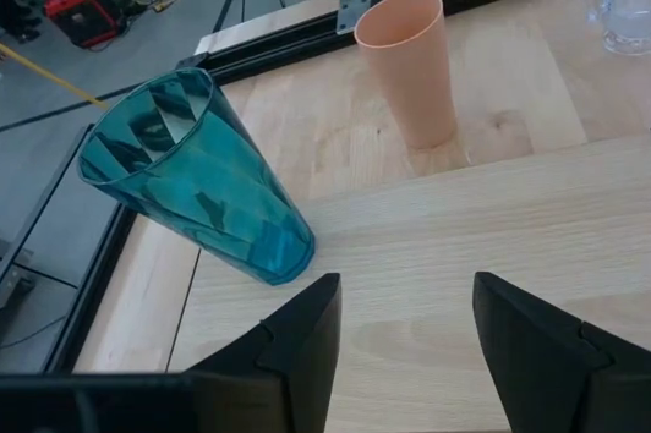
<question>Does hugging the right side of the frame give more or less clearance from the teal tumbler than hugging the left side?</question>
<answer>more</answer>
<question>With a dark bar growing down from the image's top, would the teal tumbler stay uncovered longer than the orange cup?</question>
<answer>yes</answer>
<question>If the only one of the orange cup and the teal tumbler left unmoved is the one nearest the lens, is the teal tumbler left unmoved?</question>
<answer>yes</answer>
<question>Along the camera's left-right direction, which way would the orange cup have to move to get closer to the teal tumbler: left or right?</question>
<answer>left</answer>
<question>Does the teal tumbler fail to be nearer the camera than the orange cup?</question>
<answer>no</answer>
